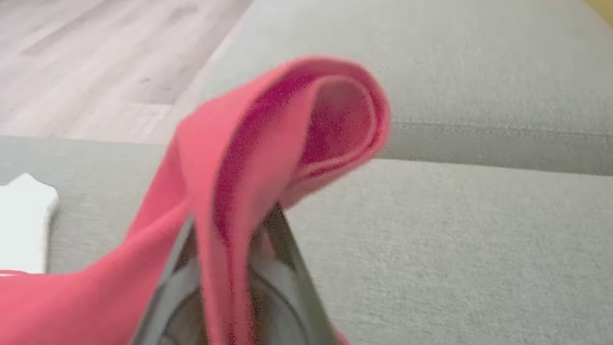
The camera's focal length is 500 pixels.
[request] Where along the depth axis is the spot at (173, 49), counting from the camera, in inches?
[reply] From where the picture was taken, the spot at (173, 49) is about 63.5 inches away.
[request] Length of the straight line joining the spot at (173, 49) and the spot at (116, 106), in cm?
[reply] A string stretched from the spot at (173, 49) to the spot at (116, 106) would measure 41.2 centimetres.
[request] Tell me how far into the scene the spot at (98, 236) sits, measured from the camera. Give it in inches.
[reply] The z-distance from the camera to the spot at (98, 236) is 12.7 inches.
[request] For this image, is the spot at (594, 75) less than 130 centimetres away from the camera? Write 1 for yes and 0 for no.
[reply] 1
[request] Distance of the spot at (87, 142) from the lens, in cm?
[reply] The spot at (87, 142) has a depth from the camera of 47.0 centimetres.
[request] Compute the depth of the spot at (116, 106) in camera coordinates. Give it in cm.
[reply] The distance between the lens and the spot at (116, 106) is 128.4 centimetres.
